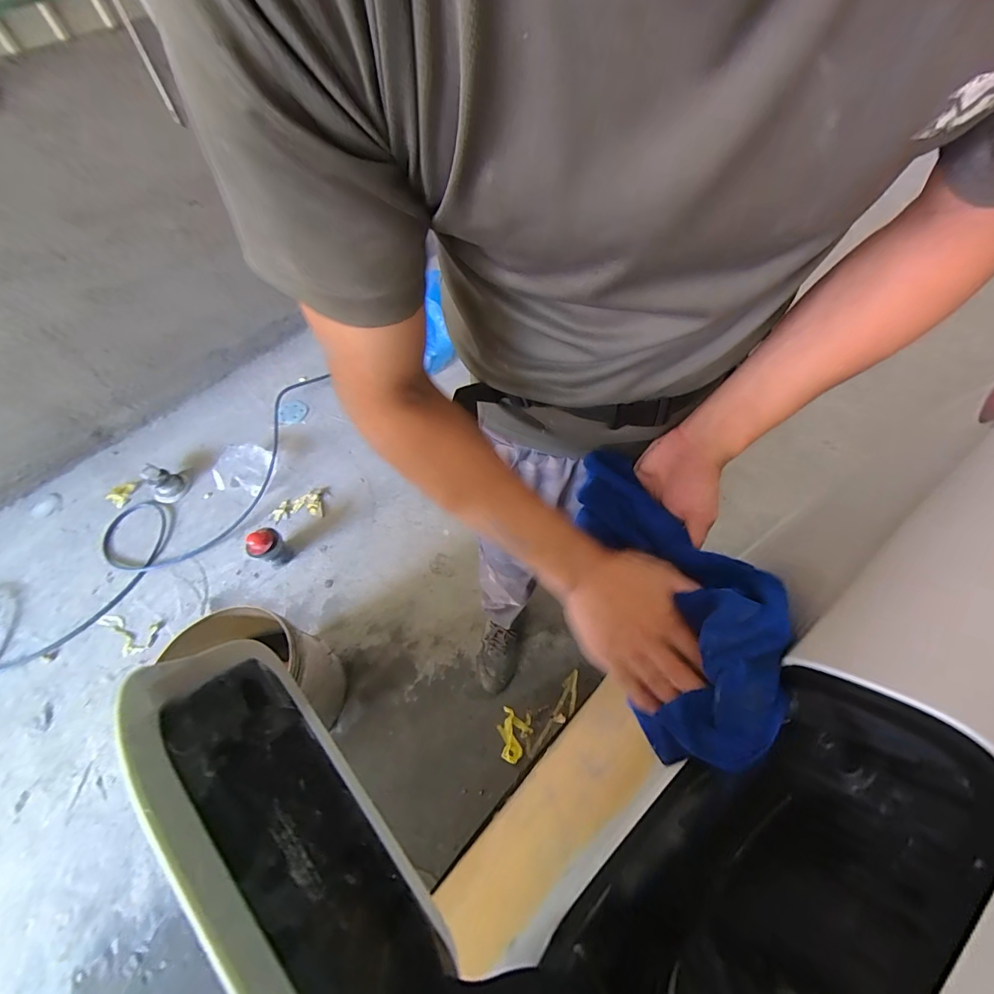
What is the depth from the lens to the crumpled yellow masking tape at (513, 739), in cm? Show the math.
Edge pixels: (511, 708), (511, 764)
Physical span across the line of sight ≈ 14.5 cm
Apparent span = 764 − 708 = 56 px
Focal length ≈ 440 px
Depth = focal length × physical span ÷ apparent span = 440 × 14.5 ÷ 56 = 113.9 cm
